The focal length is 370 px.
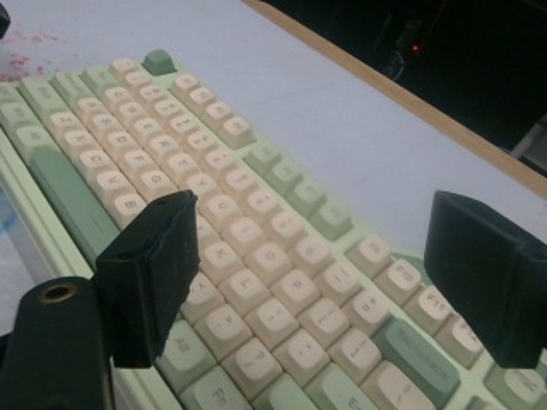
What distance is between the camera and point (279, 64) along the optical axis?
404 mm

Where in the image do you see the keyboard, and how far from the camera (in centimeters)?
(178, 171), 20.1 centimeters

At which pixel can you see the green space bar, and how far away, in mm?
(70, 200), 173 mm

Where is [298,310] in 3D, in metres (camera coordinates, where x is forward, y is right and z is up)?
(0.161, 0.011, -0.046)

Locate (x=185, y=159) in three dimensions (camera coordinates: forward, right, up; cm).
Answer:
(20.7, -4.9, 2.5)

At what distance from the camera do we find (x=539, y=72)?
51.79 inches

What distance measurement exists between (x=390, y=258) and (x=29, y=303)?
6.33 inches

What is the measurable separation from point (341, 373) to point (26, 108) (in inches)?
8.51

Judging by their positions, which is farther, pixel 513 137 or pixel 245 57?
pixel 513 137

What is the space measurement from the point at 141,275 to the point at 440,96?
5.931 ft

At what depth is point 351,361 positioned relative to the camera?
0.149m

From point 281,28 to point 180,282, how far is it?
18.75 inches

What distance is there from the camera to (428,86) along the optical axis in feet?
5.424

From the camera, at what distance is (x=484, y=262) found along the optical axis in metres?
0.078

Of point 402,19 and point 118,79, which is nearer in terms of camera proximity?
point 118,79

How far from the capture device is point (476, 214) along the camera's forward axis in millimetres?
82

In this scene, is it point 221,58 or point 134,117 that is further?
point 221,58

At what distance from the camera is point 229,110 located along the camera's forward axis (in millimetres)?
240

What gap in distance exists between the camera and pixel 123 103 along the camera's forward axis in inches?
9.18
